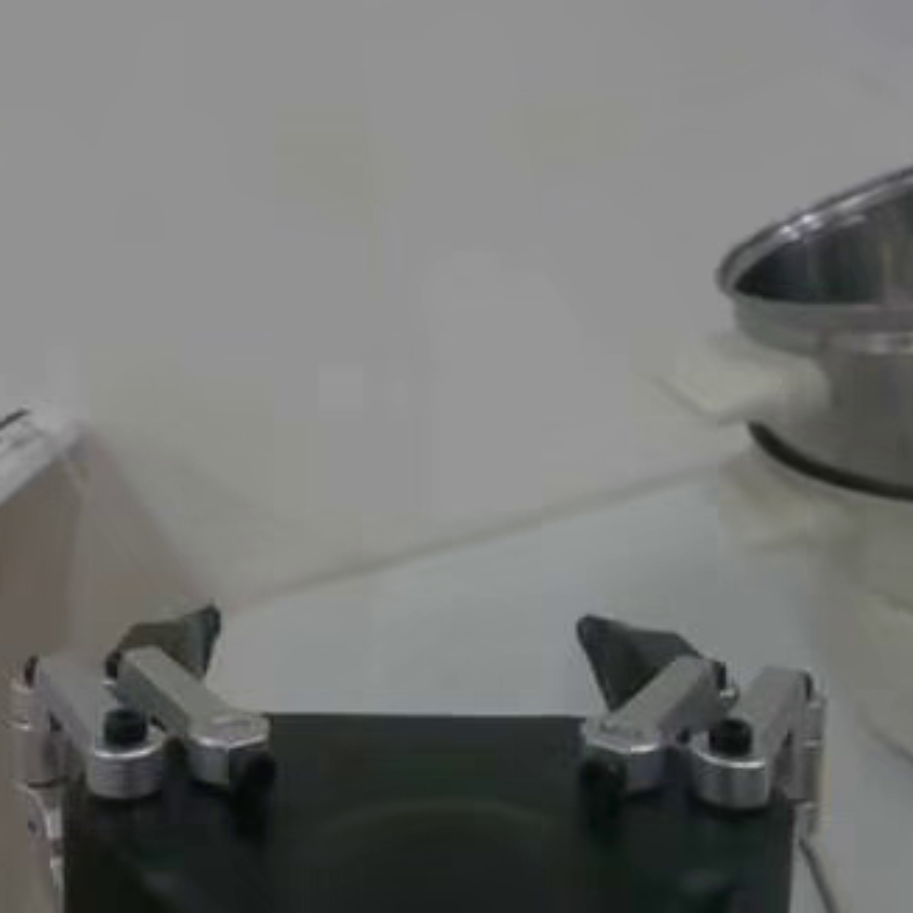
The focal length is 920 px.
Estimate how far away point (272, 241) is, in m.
0.74
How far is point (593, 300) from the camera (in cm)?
72.2
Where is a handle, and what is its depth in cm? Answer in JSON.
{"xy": [738, 383], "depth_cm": 36.2}
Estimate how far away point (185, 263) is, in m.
0.76
